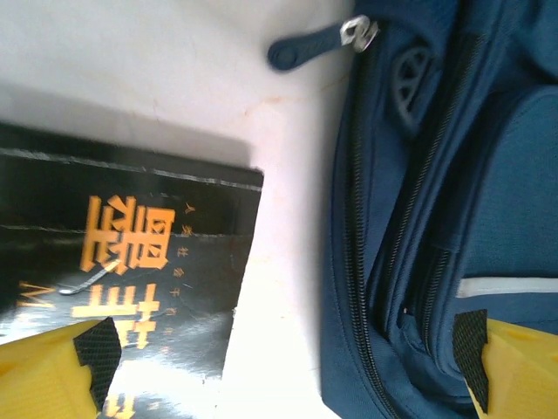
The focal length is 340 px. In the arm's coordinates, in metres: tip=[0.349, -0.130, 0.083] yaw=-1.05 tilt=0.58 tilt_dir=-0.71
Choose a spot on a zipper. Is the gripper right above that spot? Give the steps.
Zipper: pixel (289, 52)
Where the gripper would land: (218, 266)
Error right in the image ~ 0.037 m
Error up in the image ~ 0.080 m
Image right, in the arm's axes = (cos(yaw), sin(yaw)) = (cos(-1.05), sin(-1.05)) = (0.498, -0.867)
Image up, in the arm's axes = (-sin(yaw), cos(yaw)) = (0.867, 0.498)
Move = error right * image right + error up * image up = 0.037 * (0.498, -0.867) + 0.080 * (0.867, 0.498) = (0.088, 0.008) m
Goal = tip + move = (0.349, -0.130) + (0.088, 0.008) = (0.437, -0.122) m
Length of the move = sqrt(0.088**2 + 0.008**2) = 0.088 m
Lined up (within 0.02 m)? 0.088 >= 0.02, so no
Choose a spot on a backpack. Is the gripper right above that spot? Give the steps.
Backpack: pixel (442, 222)
Where the gripper would land: (218, 266)
Error right in the image ~ 0.095 m
Error up in the image ~ 0.009 m
Image right, in the arm's axes = (cos(yaw), sin(yaw)) = (cos(-1.05), sin(-1.05)) = (0.498, -0.867)
Image up, in the arm's axes = (-sin(yaw), cos(yaw)) = (0.867, 0.498)
Move = error right * image right + error up * image up = 0.095 * (0.498, -0.867) + 0.009 * (0.867, 0.498) = (0.055, -0.078) m
Goal = tip + move = (0.349, -0.130) + (0.055, -0.078) = (0.404, -0.208) m
Length of the move = sqrt(0.055**2 + (-0.078)**2) = 0.095 m
Lined up (within 0.02 m)? 0.095 >= 0.02, so no
